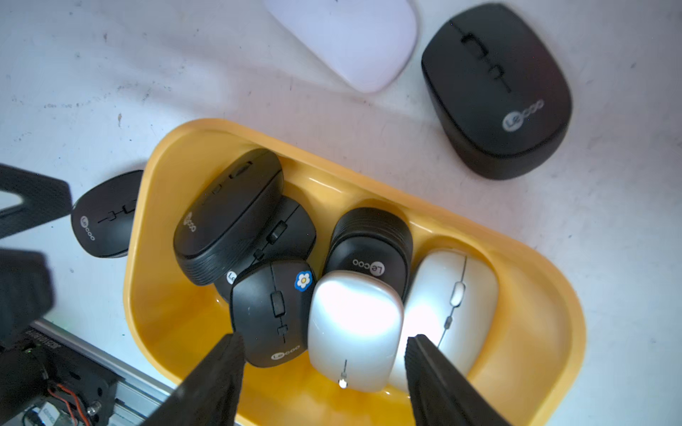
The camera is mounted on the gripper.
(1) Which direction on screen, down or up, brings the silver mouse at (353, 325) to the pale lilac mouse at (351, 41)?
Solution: up
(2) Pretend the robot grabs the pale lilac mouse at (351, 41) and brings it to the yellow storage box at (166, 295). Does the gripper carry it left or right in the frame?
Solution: left
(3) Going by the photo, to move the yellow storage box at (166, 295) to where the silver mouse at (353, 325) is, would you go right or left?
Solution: right
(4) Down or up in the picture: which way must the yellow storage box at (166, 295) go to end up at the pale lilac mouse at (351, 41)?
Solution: up
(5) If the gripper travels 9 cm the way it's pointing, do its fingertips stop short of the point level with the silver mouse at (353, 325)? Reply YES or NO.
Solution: NO
